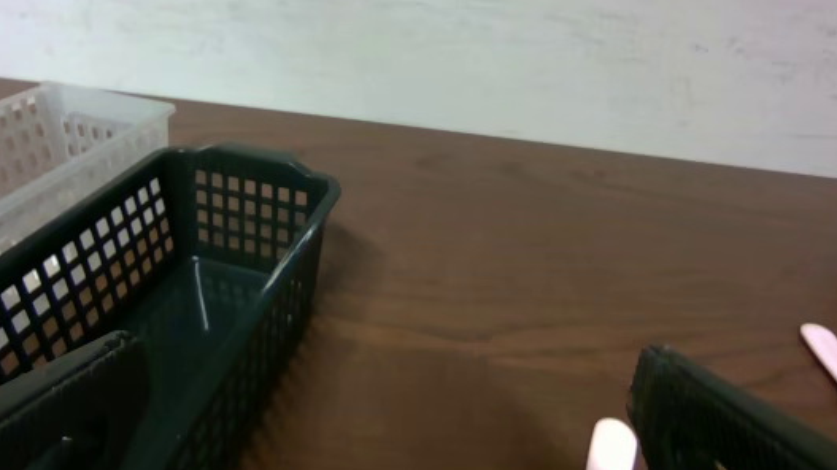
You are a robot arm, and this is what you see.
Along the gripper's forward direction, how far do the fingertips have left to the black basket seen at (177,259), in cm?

23.7cm

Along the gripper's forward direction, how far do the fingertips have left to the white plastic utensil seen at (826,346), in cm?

20.7cm

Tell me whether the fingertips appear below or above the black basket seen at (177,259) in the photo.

Below

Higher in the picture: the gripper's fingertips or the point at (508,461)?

The gripper's fingertips

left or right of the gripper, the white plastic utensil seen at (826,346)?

Right

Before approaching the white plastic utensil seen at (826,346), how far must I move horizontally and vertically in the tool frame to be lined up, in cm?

Right 30.3cm, down 17.3cm

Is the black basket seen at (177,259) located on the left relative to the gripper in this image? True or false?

True

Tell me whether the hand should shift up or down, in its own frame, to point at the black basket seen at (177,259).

Down

